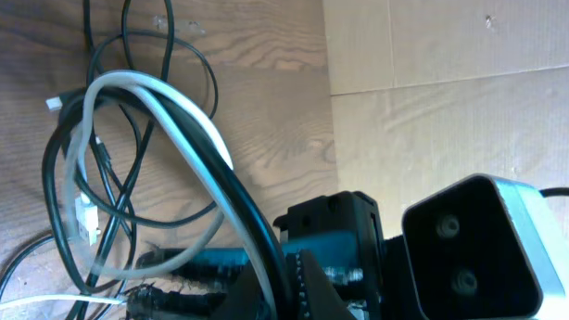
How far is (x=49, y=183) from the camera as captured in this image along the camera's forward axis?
0.245 m

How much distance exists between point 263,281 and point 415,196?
78.6cm

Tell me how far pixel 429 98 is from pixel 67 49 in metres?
0.697

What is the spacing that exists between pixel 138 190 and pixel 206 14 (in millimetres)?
260

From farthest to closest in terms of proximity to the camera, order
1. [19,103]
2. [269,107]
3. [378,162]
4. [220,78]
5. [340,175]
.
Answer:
[340,175]
[378,162]
[269,107]
[220,78]
[19,103]

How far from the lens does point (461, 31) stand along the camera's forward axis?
645 millimetres

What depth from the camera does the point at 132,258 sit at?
32.3cm

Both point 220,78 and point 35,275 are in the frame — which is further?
point 220,78

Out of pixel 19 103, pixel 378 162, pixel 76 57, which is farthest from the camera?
pixel 378 162

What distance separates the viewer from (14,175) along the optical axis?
23.8cm

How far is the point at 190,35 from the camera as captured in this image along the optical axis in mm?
396

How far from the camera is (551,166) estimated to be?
61.8cm

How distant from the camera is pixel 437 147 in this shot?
0.724 meters

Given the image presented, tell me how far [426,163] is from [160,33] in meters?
0.653

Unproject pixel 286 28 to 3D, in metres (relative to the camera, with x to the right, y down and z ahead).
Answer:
(0.005, -0.271, 0.619)

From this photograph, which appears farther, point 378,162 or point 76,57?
point 378,162

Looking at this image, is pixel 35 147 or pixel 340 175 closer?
pixel 35 147

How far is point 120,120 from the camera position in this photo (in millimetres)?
313

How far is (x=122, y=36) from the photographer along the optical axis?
315 millimetres

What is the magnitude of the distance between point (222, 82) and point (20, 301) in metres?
0.336

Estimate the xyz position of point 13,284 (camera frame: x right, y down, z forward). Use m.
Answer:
(-0.217, 0.099, 0.238)

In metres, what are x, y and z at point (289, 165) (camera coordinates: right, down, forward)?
(0.011, 0.012, 0.631)

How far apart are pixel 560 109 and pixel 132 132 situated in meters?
0.763
